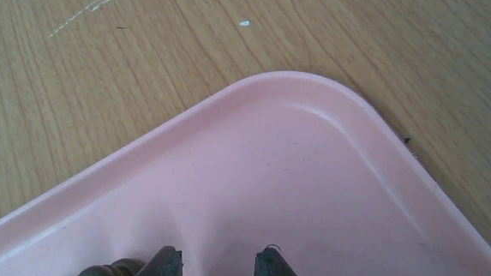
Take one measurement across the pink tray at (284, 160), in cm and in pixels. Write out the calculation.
True span ≈ 14.1 cm
Edge pixels: (14, 212), (458, 212)
Apparent span = 458 − 14 = 444 px
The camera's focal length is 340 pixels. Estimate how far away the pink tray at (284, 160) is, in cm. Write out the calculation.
Depth = focal length × true span ÷ apparent span = 340 × 14.1 ÷ 444 = 10.8 cm
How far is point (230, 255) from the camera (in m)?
0.11
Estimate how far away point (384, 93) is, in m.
0.12
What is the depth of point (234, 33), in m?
0.14
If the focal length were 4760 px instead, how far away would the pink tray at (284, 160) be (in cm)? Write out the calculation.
Depth = focal length × true span ÷ apparent span = 4760 × 14.1 ÷ 444 = 151.2 cm
